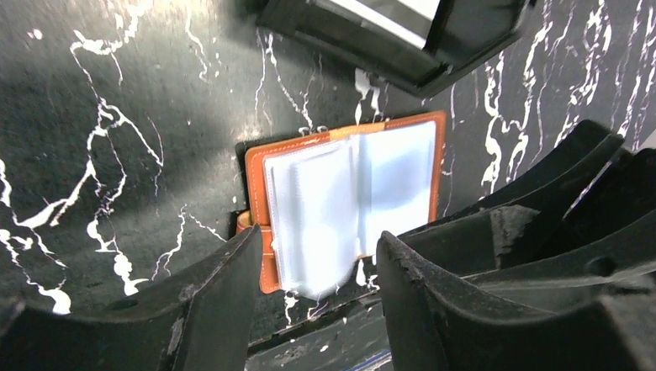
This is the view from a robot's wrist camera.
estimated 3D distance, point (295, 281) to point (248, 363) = 0.079 m.
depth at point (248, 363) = 0.266 m.
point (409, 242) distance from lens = 0.197 m.
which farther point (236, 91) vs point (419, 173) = Point (419, 173).
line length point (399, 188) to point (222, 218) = 0.129 m.
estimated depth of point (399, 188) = 0.271 m.
